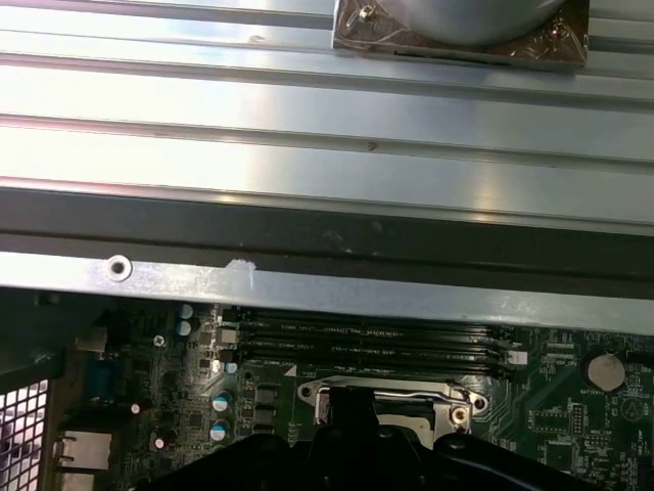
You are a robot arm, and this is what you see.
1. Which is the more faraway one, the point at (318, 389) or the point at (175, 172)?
point at (175, 172)
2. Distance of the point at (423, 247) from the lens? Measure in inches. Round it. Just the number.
3
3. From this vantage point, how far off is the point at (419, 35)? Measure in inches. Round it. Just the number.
10
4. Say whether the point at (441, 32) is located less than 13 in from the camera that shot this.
Yes.
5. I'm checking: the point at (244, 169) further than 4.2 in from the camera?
Yes.
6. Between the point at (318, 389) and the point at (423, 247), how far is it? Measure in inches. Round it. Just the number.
6
